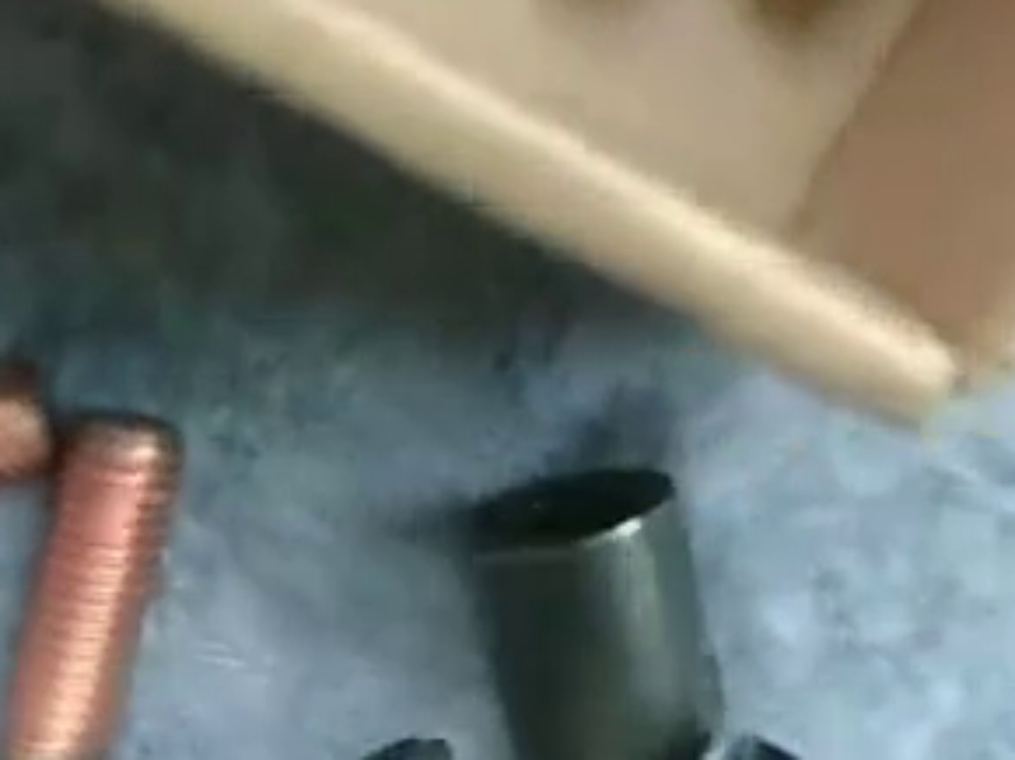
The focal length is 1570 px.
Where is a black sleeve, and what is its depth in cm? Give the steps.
Location: (593, 663)
Edges: (506, 726), (720, 676)
Span in the image = √((720 - 506)² + (726 - 676)²) = 220 px
Real span ≈ 1.7 cm
Depth = focal length × real span / span in the image = 1570 × 1.7 / 220 = 12.1 cm
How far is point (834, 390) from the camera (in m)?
0.080
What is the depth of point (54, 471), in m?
0.130
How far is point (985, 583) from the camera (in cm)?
13.5
